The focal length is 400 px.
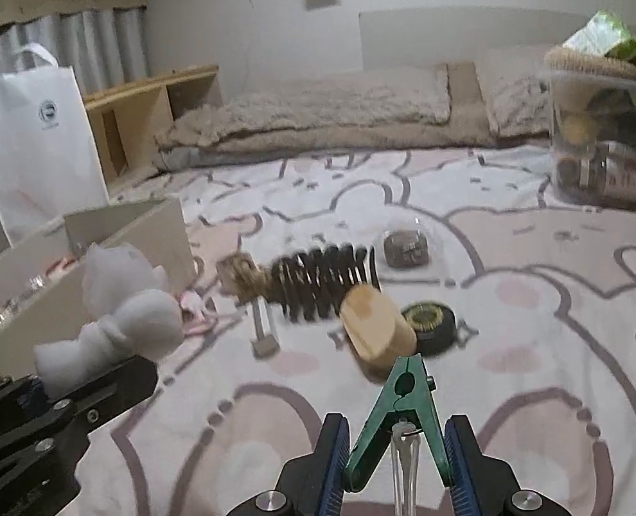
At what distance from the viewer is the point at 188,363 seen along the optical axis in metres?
0.34

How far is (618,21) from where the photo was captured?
0.39 metres

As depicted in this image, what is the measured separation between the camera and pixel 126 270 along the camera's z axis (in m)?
0.17

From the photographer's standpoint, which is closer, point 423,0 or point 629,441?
point 629,441

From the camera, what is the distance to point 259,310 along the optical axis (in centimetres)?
36.3

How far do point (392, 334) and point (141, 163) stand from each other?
1.29 metres

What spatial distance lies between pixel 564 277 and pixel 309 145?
0.76m

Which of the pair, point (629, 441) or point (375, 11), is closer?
point (629, 441)

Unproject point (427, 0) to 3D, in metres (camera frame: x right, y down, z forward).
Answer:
(0.307, -0.888, 1.103)

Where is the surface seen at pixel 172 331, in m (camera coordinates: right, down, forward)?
(-0.063, 0.029, 0.160)

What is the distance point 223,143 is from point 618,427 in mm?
1069

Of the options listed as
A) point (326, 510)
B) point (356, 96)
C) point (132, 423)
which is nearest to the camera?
point (326, 510)

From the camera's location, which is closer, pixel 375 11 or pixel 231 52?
pixel 375 11

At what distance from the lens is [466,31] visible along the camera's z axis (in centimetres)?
110.4

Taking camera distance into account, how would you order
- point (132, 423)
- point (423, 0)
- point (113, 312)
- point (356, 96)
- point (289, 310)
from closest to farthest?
point (113, 312) < point (132, 423) < point (289, 310) < point (356, 96) < point (423, 0)

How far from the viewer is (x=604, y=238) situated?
404mm

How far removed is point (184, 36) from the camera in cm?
139.0

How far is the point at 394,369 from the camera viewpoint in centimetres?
12.4

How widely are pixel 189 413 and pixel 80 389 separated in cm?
17.2

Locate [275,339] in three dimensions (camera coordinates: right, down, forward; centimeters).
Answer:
(-3.7, 6.8, 33.1)

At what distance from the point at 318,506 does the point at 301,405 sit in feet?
0.67

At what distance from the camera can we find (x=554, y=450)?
0.588 ft

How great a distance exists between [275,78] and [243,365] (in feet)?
4.34
